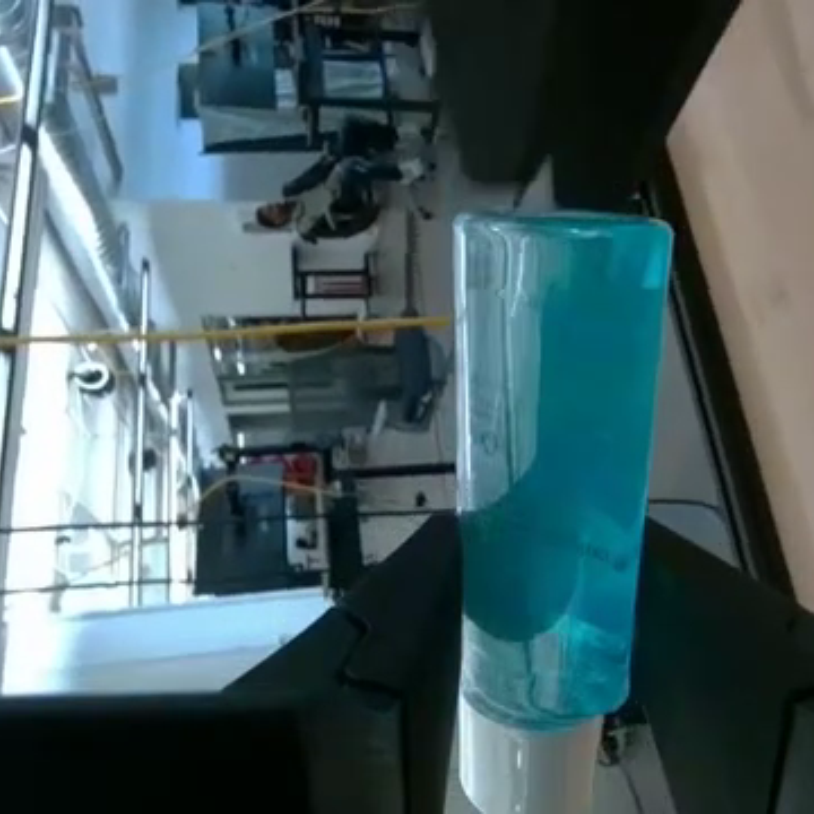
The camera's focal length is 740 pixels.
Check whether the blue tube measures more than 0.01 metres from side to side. yes
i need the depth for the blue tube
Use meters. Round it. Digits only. 0.08
